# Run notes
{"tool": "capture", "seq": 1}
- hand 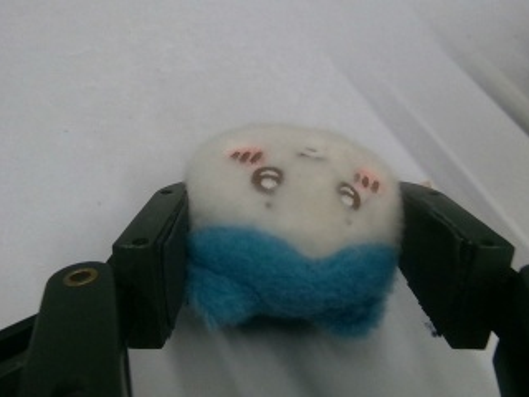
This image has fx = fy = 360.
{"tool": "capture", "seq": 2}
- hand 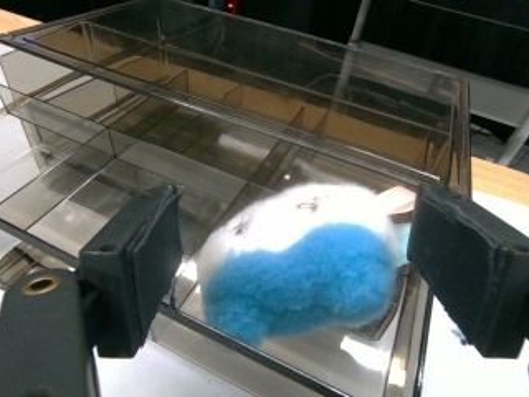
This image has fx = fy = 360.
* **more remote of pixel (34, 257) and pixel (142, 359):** Pixel (142, 359).
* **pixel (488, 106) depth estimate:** 55.7 in.
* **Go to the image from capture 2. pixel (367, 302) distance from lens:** 3.8 in.
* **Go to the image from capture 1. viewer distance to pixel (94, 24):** 5.9 in.
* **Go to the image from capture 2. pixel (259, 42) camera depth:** 9.8 in.
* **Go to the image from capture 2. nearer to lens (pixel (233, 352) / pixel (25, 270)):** Pixel (233, 352).
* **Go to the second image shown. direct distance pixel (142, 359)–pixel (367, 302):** 5.1 in.
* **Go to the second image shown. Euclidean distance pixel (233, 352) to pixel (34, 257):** 2.8 in.
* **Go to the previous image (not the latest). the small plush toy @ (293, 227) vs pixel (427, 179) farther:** Pixel (427, 179).
